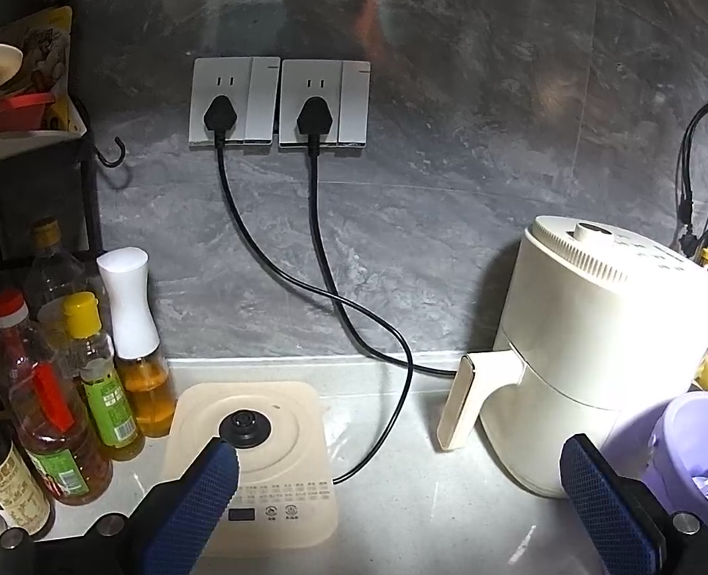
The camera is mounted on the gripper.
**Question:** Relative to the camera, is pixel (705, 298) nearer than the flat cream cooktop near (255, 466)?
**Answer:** yes

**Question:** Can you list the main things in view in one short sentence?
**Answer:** There are bottles, a flat cream electric base, an air fryer, wall sockets with plugs and cords, and a purple container.

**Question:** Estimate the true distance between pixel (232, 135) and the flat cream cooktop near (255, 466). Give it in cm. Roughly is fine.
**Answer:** approx. 32cm

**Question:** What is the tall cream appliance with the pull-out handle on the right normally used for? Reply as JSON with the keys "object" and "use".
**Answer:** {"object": "air fryer", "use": "cooking food with hot circulating air"}

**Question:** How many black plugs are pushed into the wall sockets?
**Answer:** Two plugs

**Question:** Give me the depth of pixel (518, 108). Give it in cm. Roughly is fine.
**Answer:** approx. 40cm

